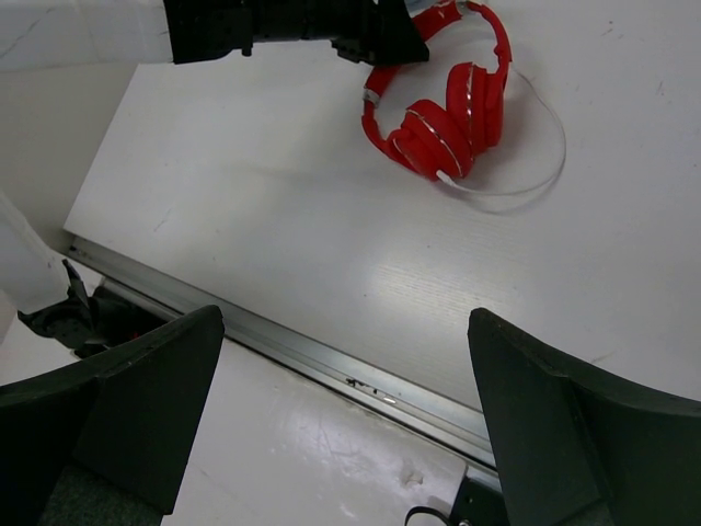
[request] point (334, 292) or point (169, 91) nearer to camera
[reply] Point (334, 292).
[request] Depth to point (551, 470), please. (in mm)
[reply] 85 mm.
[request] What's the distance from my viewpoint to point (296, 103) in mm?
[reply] 598 mm.
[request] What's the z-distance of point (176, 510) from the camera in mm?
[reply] 503 mm.
